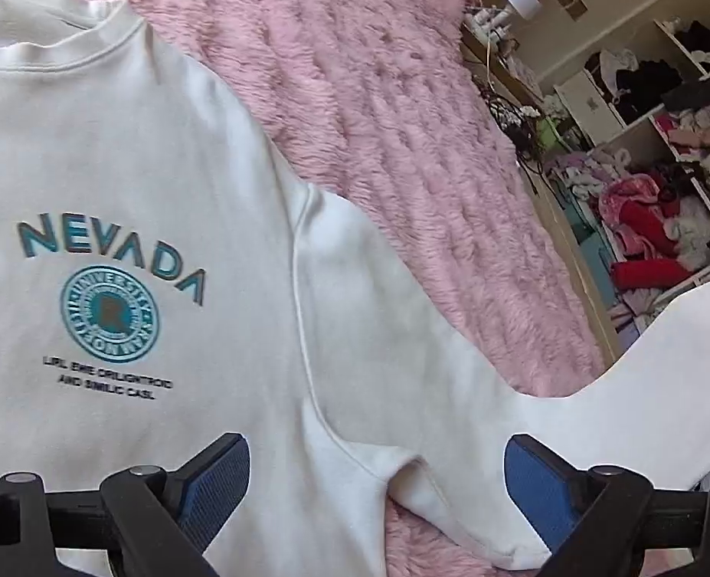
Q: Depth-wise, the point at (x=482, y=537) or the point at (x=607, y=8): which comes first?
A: The point at (x=482, y=537).
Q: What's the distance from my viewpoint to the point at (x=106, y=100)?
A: 0.295 m.
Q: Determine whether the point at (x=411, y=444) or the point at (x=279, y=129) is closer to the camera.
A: The point at (x=411, y=444).
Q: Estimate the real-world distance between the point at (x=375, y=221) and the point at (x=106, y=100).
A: 0.230 m.
